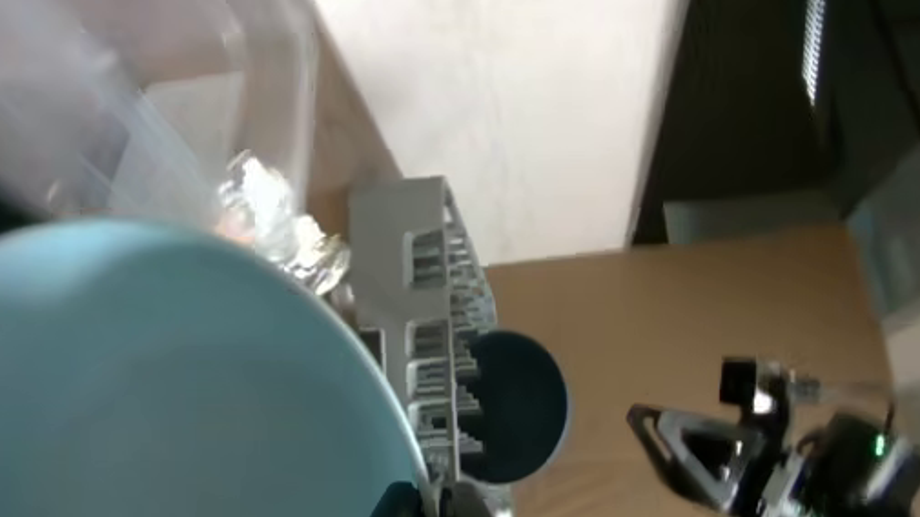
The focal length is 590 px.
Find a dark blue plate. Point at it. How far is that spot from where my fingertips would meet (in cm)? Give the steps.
Where the fingertips would meet: pixel (428, 511), depth ~ 9.5 cm
Dark blue plate: pixel (520, 408), depth ~ 77.7 cm
Ahead = object depth - fingertip depth = 77.7 - 9.5 = 68.2 cm
Right of the fingertips ~ 11.3 cm
Down from the fingertips ~ 10.5 cm
Straight-line distance = sqrt(ahead**2 + right**2 + down**2) = sqrt(68.2**2 + 11.3**2 + 10.5**2) = 69.9 cm
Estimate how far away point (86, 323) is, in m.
0.130
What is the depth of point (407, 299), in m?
0.586
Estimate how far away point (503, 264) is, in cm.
125.5
